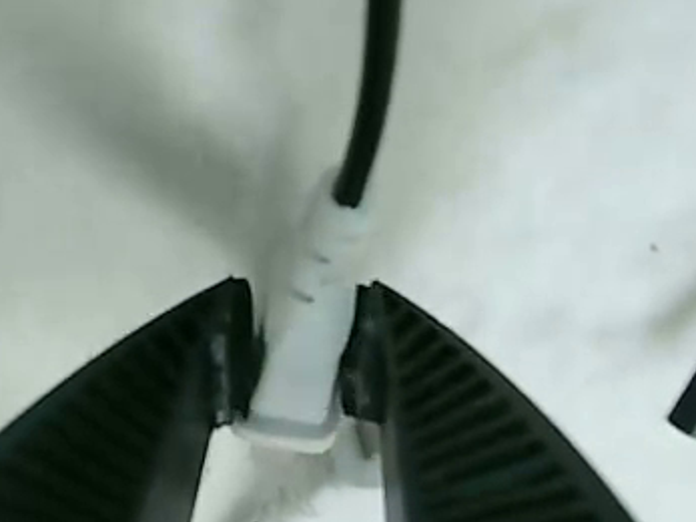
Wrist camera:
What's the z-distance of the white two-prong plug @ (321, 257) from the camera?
The white two-prong plug @ (321, 257) sits about 11.6 cm away.

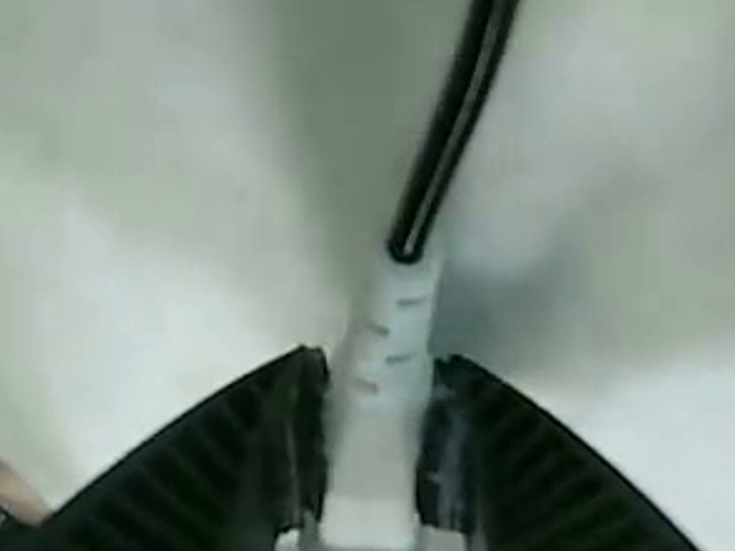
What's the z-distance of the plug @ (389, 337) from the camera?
The plug @ (389, 337) sits about 11.1 cm away.

